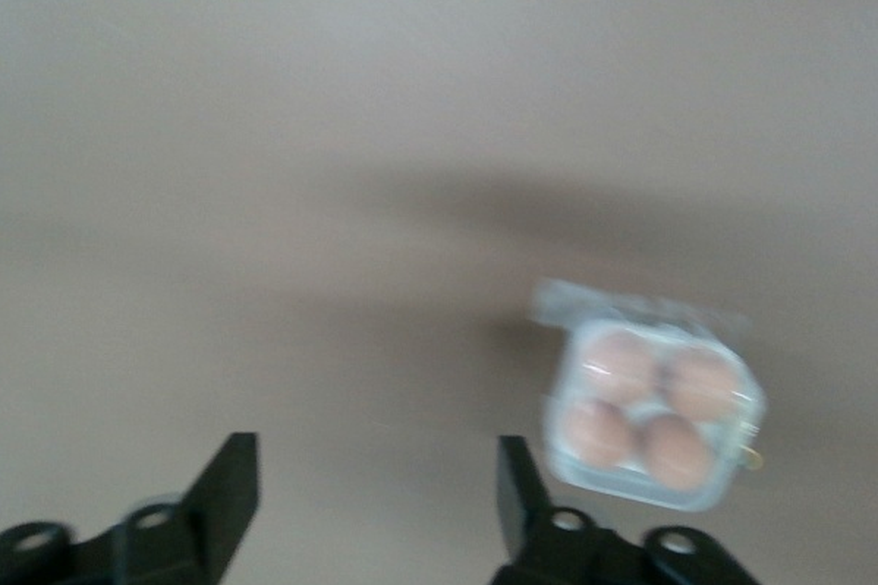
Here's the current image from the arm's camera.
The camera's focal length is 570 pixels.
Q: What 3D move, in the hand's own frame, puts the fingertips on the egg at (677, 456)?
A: right 6.5 inches / down 3.1 inches / forward 6.4 inches
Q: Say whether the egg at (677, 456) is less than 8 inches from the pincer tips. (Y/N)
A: N
